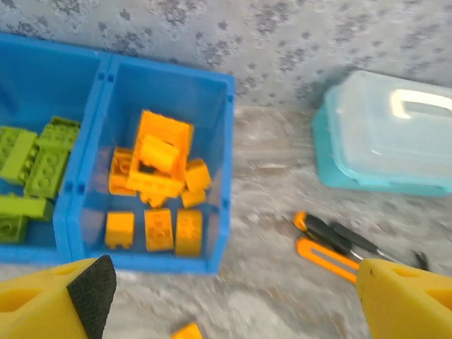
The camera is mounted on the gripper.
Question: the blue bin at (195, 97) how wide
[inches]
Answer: 5.9 in wide.

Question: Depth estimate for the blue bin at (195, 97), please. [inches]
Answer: It's about 15.0 in away.

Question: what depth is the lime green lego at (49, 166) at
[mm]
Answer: 347 mm from the camera.

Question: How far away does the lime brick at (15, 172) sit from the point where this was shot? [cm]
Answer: It's roughly 32.7 cm from the lens.

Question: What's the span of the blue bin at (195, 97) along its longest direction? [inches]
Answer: 9.6 in, roughly.

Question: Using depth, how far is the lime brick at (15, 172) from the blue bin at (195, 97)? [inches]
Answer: They're about 9.4 in apart.

